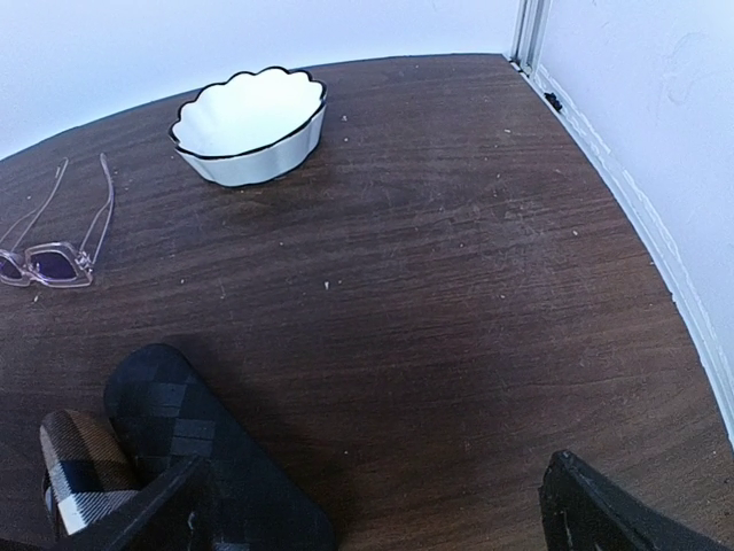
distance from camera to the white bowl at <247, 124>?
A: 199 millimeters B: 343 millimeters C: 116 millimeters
B
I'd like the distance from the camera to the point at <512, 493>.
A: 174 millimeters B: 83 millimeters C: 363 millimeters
A
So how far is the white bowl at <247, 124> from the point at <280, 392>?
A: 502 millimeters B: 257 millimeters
B
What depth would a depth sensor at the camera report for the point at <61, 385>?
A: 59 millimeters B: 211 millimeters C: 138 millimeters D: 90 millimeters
B
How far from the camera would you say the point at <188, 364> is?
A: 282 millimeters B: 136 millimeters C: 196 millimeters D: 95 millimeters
C
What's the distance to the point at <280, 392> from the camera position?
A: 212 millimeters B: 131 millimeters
A
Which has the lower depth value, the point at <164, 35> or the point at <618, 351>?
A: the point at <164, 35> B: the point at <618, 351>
B
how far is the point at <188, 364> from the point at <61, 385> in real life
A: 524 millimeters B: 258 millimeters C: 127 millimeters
C
